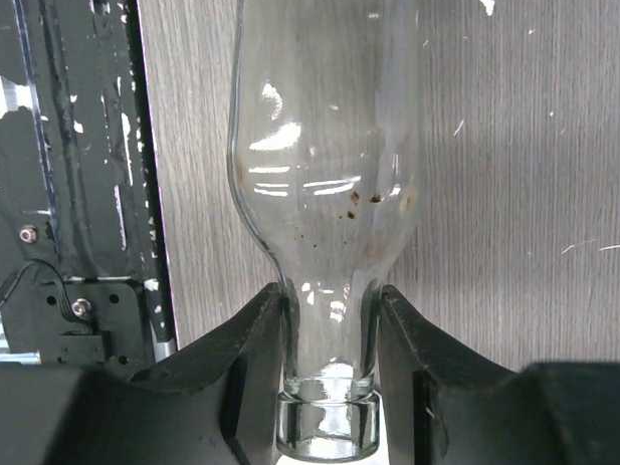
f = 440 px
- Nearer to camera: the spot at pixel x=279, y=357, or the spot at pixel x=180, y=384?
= spot at pixel x=180, y=384
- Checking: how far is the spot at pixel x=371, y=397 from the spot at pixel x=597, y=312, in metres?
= 0.199
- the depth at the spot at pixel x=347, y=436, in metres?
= 0.116
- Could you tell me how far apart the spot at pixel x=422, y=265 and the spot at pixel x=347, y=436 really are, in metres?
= 0.153
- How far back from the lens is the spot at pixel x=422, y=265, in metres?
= 0.254
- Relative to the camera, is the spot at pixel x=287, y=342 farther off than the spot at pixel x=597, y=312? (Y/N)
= N
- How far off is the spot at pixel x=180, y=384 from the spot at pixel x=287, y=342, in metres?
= 0.060
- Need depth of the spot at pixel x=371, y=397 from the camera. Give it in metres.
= 0.120
